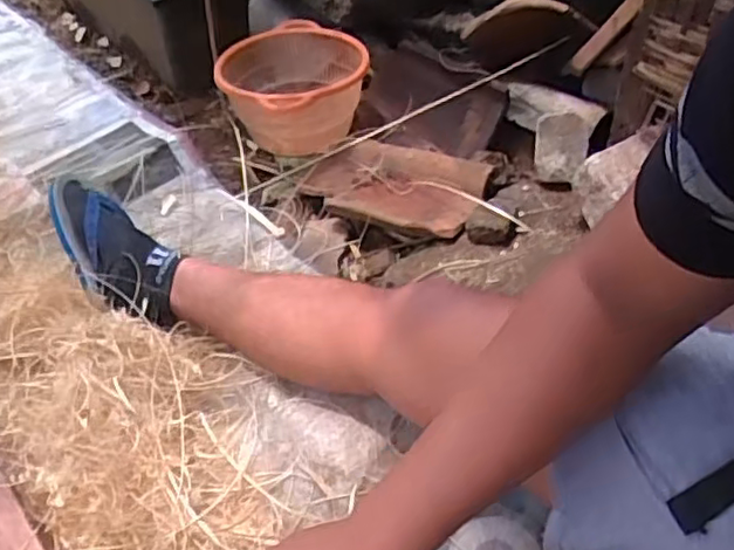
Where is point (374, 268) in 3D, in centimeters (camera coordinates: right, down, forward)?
(1.0, -0.9, 99.3)

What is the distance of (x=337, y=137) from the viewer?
118.6 centimetres

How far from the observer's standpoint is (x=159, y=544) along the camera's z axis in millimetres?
656

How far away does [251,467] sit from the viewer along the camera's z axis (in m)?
0.766

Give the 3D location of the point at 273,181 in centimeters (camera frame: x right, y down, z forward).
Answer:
(-14.9, -14.8, 114.2)

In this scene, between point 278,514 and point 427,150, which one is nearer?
point 278,514

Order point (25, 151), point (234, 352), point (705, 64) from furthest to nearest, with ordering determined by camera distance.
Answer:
point (25, 151), point (234, 352), point (705, 64)

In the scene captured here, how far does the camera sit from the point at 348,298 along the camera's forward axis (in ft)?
2.507

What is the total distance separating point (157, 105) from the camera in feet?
4.293

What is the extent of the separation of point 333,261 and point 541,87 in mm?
428

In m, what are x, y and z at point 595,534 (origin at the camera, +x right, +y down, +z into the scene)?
(0.171, 0.194, 0.540)

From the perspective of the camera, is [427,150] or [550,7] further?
[427,150]

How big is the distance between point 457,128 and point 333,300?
1.650ft

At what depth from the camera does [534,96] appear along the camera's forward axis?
1.113 m

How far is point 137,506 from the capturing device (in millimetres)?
676

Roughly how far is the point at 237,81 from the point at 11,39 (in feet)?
1.942

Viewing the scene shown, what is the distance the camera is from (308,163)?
115.2cm

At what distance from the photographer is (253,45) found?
1.216m

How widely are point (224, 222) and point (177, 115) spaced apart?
0.276 metres

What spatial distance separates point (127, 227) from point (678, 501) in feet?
2.437

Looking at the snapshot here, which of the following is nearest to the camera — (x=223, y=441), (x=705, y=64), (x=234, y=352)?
(x=705, y=64)

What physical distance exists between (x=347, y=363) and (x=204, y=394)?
0.191m

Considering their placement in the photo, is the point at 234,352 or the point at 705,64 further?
the point at 234,352
